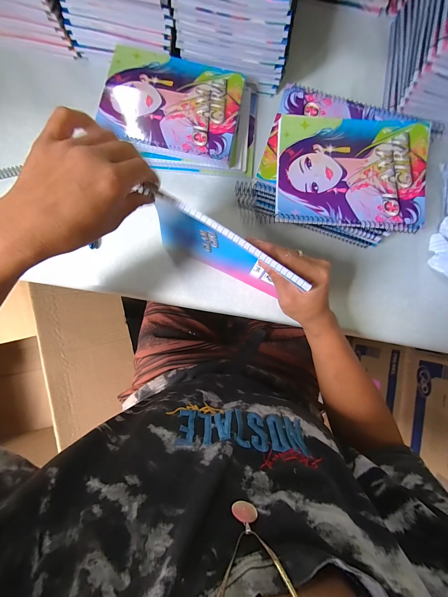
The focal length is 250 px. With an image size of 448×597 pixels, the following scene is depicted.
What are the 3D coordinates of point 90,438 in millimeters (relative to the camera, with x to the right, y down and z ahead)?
(-125, 131, 233)

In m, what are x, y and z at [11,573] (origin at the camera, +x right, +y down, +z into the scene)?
(-0.106, 0.137, 0.124)

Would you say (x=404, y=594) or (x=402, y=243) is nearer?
(x=404, y=594)

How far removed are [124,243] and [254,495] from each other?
351 millimetres

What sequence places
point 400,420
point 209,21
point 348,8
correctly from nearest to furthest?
point 209,21
point 348,8
point 400,420

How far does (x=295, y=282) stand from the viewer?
0.243 m

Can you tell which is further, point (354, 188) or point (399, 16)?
point (399, 16)

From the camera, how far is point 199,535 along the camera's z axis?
14.8cm

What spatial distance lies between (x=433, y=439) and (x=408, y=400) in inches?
4.29

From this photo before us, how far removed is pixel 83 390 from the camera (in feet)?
1.665

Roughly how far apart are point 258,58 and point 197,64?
0.301 feet

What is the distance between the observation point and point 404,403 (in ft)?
2.324

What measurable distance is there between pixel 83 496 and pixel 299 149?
42.4cm

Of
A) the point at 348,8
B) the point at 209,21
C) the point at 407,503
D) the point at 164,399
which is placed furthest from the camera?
the point at 348,8

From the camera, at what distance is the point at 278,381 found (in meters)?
0.452

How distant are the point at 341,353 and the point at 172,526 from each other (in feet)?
0.788

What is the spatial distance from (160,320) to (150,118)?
1.155 feet

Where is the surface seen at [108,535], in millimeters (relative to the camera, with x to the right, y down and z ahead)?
(-67, 138, 146)

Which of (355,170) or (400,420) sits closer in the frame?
(355,170)

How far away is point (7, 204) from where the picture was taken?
6.97 inches

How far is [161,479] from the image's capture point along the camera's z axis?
0.618 feet

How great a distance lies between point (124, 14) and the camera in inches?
13.48

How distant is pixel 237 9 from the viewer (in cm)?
31.6
